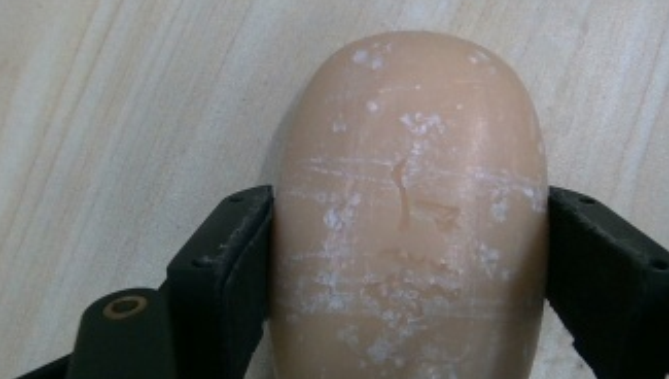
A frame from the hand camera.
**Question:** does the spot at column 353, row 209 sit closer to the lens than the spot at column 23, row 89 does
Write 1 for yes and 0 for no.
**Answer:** 1

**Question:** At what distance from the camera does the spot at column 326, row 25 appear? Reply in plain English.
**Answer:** Approximately 11.8 centimeters.

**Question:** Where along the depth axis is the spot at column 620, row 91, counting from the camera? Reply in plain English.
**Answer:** 11.2 centimeters or so.

